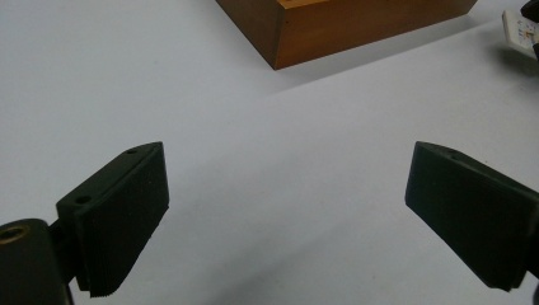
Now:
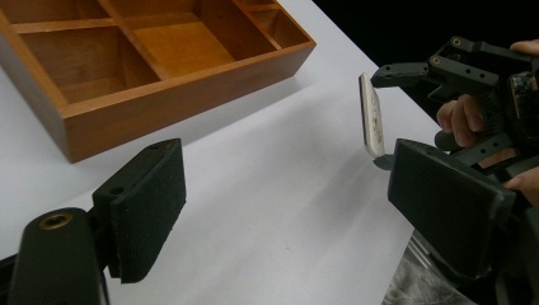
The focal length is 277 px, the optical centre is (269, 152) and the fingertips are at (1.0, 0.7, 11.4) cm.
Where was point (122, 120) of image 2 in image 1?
[319, 27]
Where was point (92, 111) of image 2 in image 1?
[304, 6]
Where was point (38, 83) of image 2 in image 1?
out of view
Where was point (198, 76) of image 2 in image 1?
out of view
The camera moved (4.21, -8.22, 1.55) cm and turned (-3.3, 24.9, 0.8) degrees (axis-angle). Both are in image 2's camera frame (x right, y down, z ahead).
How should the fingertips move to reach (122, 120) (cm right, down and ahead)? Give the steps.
Same point in image 1: (319, 27)
Lens distortion: small
With the camera's turn undone = (319, 27) rotated by (3.3, -24.9, -0.8) degrees = (194, 5)
Shift in y = 5 − 120 = -115 px
Pixels from centre = 5 − 152 = -147 px
Depth = (focal length × move down − pixels from centre × move ahead) / shift = (277 × (-8.22) − (-147) × 1.55) / (-115) = (-2276.94 − (-227.85)) / (-115) = -2049.09 / (-115) = 17.8 cm
Right of the camera = (x − centre x) × depth / focal length = (122 − 269) × 17.8 / 277 = -9.4 cm
Down from the camera = (y − centre y) × depth / focal length = (120 − 152) × 17.8 / 277 = -2.1 cm
From the fingertips = (right, down, depth) − fingertips = (-9.4, -2.1, 17.8) − (1.0, 0.7, 11.4) = (-10.4, -2.8, 6.4) cm
Is that point where the fingertips would close? no
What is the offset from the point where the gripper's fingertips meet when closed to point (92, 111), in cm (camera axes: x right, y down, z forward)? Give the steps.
Same point in image 1: (304, 6)
Lens distortion: small
With the camera's turn undone = (304, 6) rotated by (3.3, -24.9, -0.8) degrees = (177, -22)
Shift in y = -22 − 111 = -133 px
Pixels from centre = -22 − 152 = -174 px
Depth = (focal length × move down − pixels from centre × move ahead) / shift = (277 × (-8.22) − (-174) × 1.55) / (-133) = (-2276.94 − (-269.7)) / (-133) = -2007.24 / (-133) = 15.1 cm
Right of the camera ≈ -9.8 cm
Down from the camera ≈ -2.3 cm
From the fingertips = (right, down, depth) − fingertips = (-9.8, -2.3, 15.1) − (1.0, 0.7, 11.4) = (-10.8, -3.0, 3.7) cm
Is that point where the fingertips would close? no
